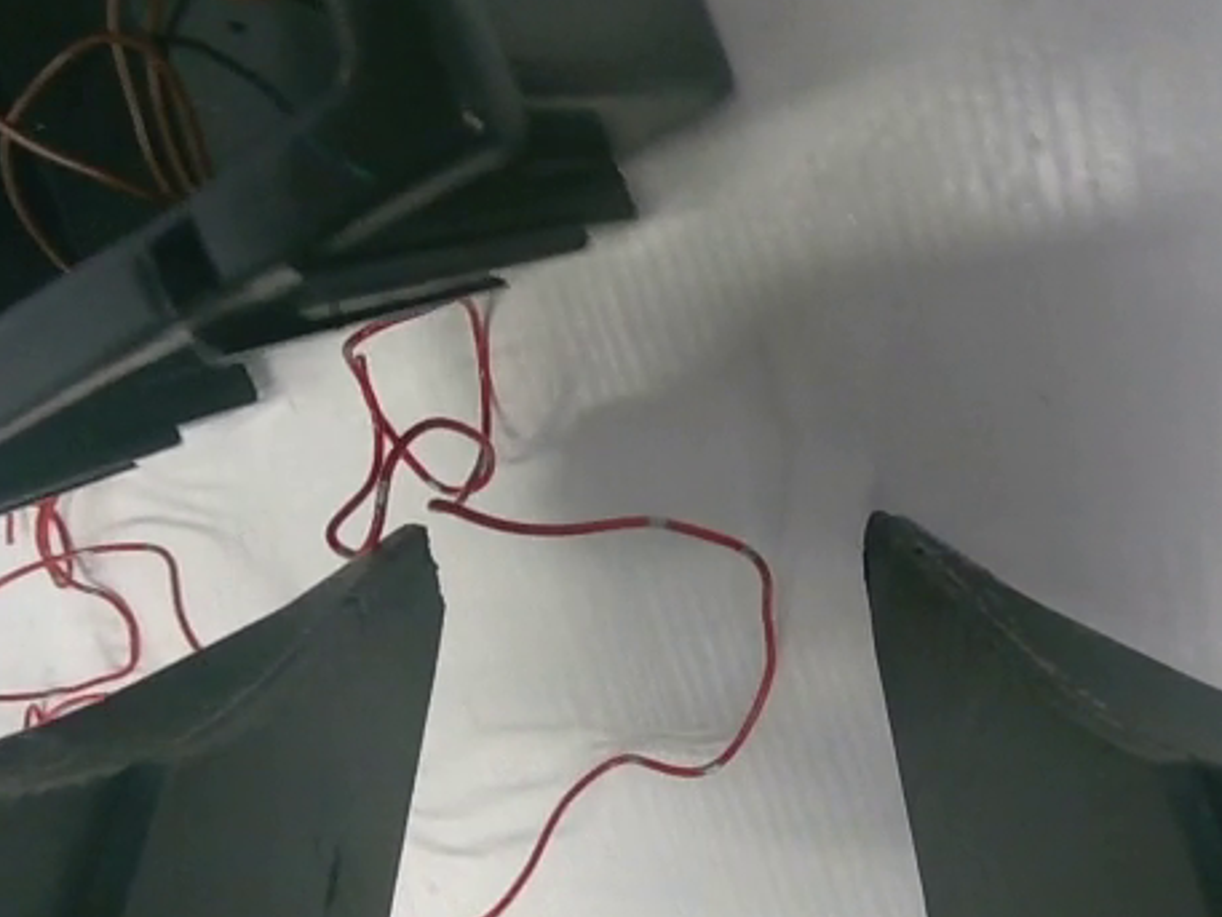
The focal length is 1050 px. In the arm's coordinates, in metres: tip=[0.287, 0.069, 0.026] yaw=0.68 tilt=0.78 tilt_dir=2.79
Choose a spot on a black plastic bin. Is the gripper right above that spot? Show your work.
Black plastic bin: at (421, 118)
Where the gripper would land: (703, 510)
Gap right in the image ~ 0.015 m (as if seen from straight overhead; perspective puts the point's pixel left of the landing spot)
Gap up in the image ~ 0.056 m
Image right, in the arm's axes = (cos(yaw), sin(yaw)) = (cos(0.68), sin(0.68)) = (0.778, 0.629)
Image up, in the arm's axes = (-sin(yaw), cos(yaw)) = (-0.629, 0.778)
Move = gap right * image right + gap up * image up = 0.015 * (0.778, 0.629) + 0.056 * (-0.629, 0.778) = (-0.024, 0.053) m
Target = tip + move = (0.287, 0.069) + (-0.024, 0.053) = (0.263, 0.122) m
Distance to move = sqrt((-0.024)**2 + 0.053**2) = 0.058 m
Lined up (within 0.02 m)? 0.058 >= 0.02, so no
